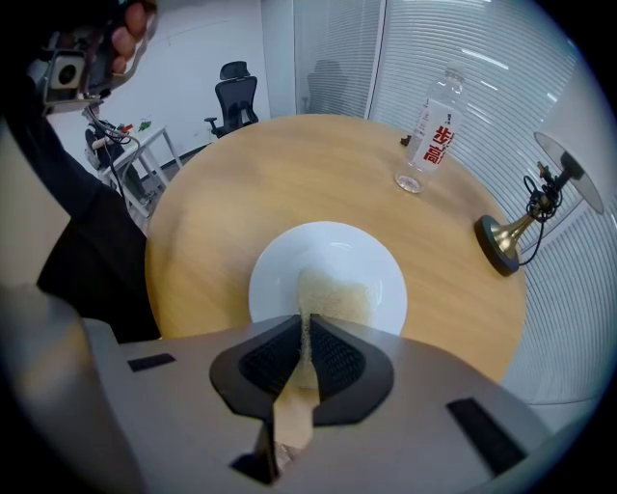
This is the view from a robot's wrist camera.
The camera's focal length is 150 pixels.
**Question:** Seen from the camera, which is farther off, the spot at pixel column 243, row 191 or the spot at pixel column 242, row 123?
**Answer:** the spot at pixel column 242, row 123

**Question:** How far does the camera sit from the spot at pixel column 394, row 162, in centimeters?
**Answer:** 29.6 centimeters

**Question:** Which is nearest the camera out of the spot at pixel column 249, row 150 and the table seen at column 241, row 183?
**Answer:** the table seen at column 241, row 183

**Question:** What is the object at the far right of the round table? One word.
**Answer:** Lamp

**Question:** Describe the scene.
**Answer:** A gripper holds a light-coloured tool over a white plate with a pile of pale grains on a round wooden table. A clear bottle and a lamp also stand on the table. Behind it are an office chair, a white desk and walls with blinds.

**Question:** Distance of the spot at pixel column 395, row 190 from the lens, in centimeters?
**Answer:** 23.4 centimeters

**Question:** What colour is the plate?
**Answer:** The plate is white.

